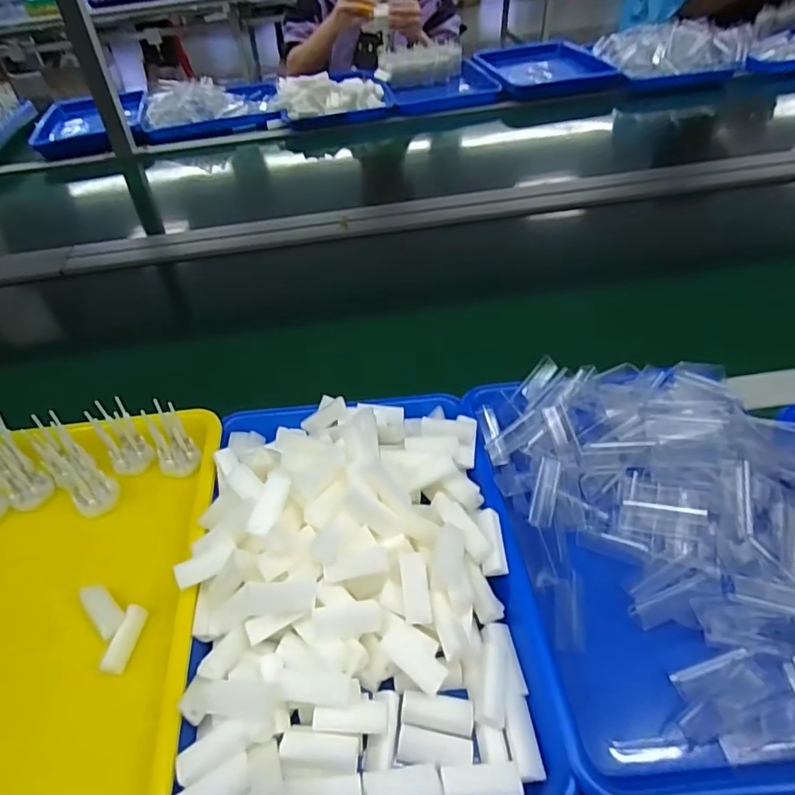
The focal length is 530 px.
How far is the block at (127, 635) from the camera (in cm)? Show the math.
Edges: (139, 605), (109, 673)
Physical span ≈ 5.4 cm
Apparent span = √((139 − 109)² + (673 − 605)²) = 74 px
Depth = focal length × physical span ÷ apparent span = 530 × 5.4 ÷ 74 = 38.7 cm
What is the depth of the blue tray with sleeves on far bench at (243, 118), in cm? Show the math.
Edges: (134, 131), (280, 113)
Physical span ≈ 35.0 cm
Apparent span = √((280 − 134)² + (131 − 113)²) = 147 px
Depth = focal length × physical span ÷ apparent span = 530 × 35.0 ÷ 147 = 126.2 cm
